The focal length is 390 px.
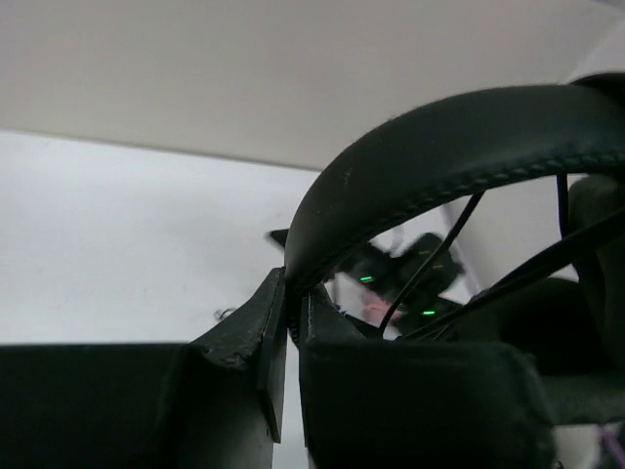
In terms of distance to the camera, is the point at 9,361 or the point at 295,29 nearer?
the point at 9,361

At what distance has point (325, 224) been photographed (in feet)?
0.340

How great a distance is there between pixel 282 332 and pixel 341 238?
31 mm

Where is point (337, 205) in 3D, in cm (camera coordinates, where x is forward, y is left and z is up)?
(10.2, -0.7, 0.9)

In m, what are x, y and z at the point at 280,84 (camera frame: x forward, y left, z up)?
(0.721, 0.060, 0.289)

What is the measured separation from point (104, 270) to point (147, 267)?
0.068 metres

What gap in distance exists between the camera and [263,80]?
70.4cm

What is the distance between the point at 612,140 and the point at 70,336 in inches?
25.80

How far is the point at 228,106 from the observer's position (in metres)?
0.738

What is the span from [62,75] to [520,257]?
101.8 cm

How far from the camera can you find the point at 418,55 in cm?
72.6

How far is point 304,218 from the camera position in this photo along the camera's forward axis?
0.114 metres

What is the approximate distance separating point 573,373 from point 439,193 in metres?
0.131

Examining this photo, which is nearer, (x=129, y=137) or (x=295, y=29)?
(x=295, y=29)

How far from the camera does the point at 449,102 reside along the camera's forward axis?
9.8cm

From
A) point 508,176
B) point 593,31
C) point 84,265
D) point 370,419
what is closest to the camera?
point 370,419

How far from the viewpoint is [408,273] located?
0.482 m

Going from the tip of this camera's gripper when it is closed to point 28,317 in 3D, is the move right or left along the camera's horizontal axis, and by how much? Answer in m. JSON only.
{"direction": "left", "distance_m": 0.405}

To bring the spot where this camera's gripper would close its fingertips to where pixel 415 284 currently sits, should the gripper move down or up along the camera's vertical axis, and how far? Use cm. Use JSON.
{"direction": "down", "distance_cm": 4.2}

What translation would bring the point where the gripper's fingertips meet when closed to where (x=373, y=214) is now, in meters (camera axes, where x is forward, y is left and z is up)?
(-0.056, -0.021, 0.022)

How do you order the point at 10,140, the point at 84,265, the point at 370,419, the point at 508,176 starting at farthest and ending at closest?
the point at 10,140, the point at 84,265, the point at 508,176, the point at 370,419

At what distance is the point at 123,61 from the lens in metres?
0.616

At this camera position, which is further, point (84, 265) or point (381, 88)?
point (381, 88)

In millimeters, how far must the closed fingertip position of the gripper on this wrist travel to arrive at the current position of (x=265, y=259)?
633

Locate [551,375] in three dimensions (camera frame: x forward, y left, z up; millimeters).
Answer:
(165, -104, -60)

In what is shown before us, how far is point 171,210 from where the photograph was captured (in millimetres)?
747

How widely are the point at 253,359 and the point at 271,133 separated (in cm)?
80.0
